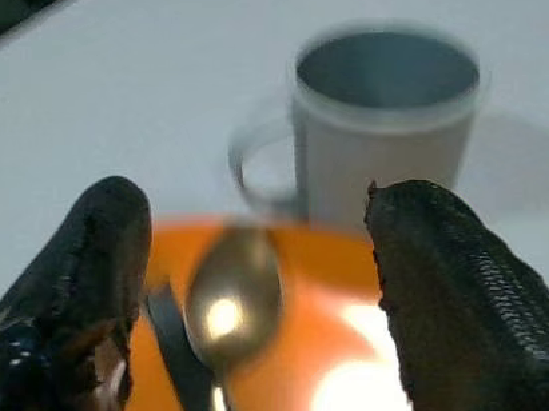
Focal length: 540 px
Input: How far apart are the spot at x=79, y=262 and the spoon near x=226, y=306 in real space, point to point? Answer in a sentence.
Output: The spot at x=79, y=262 and the spoon near x=226, y=306 are 15.4 centimeters apart.
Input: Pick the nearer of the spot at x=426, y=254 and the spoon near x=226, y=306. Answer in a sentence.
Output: Measured from the camera, the closer of the spot at x=426, y=254 and the spoon near x=226, y=306 is the spot at x=426, y=254.
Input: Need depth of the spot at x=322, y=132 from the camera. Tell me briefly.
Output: The spot at x=322, y=132 sits 20.5 centimeters from the camera.
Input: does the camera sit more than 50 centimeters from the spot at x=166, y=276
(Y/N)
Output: N
